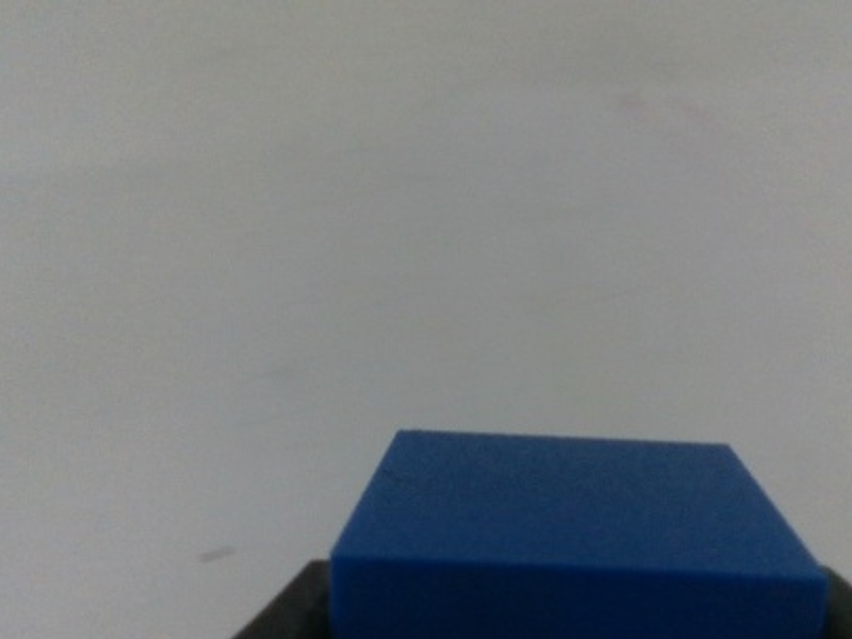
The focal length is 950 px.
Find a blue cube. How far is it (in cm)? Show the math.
Position in the image: (581, 581)
Opposite edges: (332, 595), (825, 595)
Size in pixels = 825 - 332 = 493 px
Real size ≈ 5.3 cm
Depth = focal length * real size / size in pixels = 950 * 5.3 / 493 = 10.2 cm
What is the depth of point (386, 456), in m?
0.236
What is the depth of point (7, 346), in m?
0.286
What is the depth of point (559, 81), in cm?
28.2
